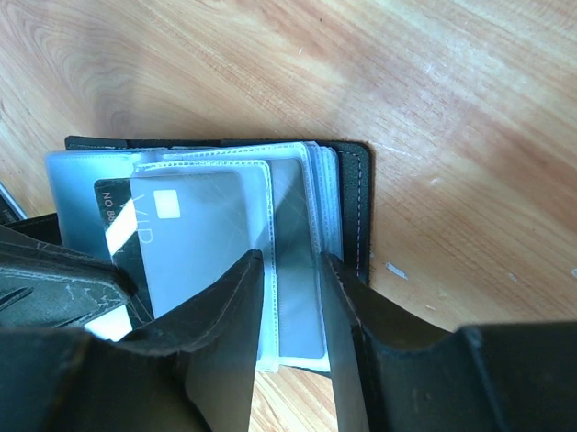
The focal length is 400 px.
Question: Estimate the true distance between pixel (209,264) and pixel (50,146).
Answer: 19.2 centimeters or so.

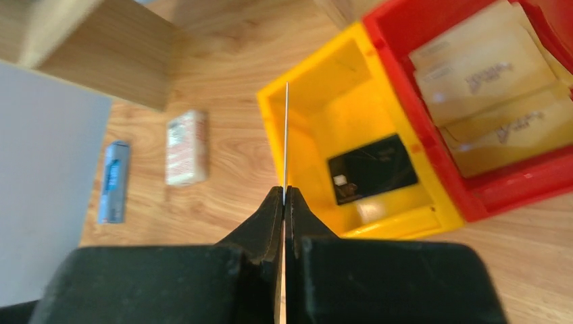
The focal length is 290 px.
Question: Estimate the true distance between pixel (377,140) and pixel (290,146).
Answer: 8.7 centimeters or so.

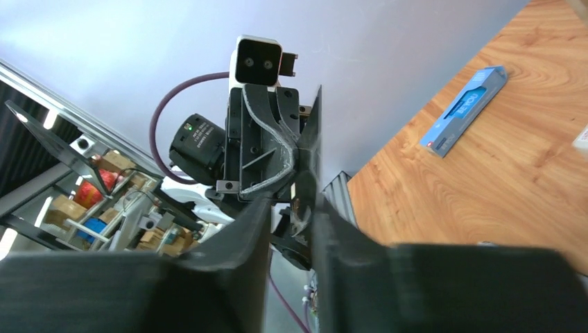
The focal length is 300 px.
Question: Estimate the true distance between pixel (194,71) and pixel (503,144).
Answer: 61.6 centimeters or so.

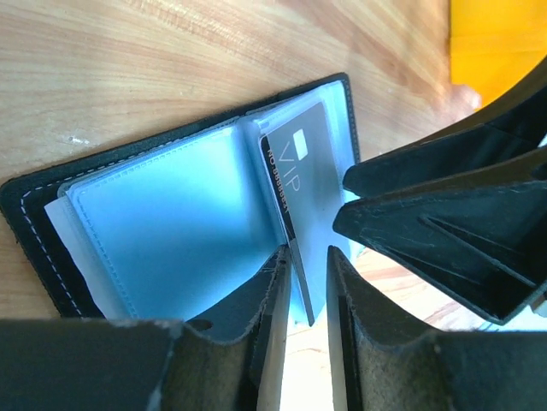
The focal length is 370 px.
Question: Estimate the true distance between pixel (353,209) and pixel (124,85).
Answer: 9.2 centimeters or so.

